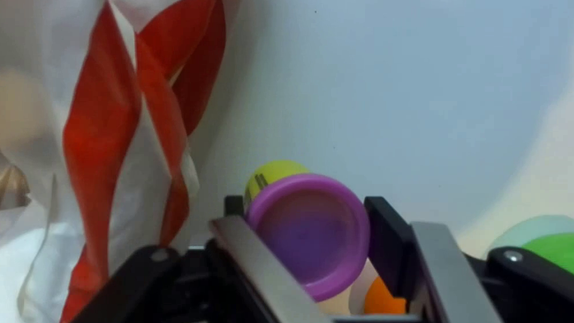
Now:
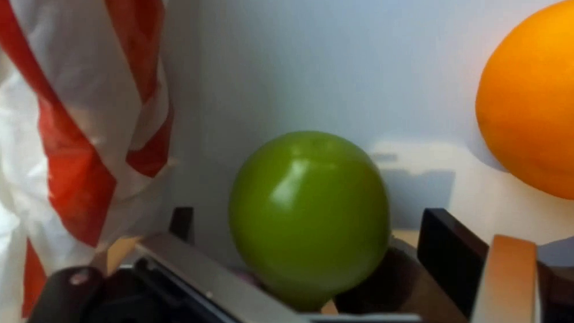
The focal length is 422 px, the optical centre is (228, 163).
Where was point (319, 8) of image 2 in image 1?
hidden
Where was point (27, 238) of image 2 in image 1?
out of view
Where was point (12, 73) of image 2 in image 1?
[70, 228]
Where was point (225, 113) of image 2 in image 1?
[186, 249]
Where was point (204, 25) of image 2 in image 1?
[195, 186]
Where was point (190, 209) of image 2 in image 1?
on the gripper
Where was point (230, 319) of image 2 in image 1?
on the gripper
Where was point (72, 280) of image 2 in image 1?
on the gripper
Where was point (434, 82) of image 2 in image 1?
hidden
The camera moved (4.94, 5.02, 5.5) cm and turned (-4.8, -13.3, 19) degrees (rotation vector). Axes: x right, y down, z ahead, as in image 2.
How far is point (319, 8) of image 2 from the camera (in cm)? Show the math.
Same point in image 1: hidden, so can't triangulate
Depth ≈ 18.1 cm
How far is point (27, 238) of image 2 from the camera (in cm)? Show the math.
Same point in image 1: out of view, so can't triangulate
Depth ≈ 13.4 cm
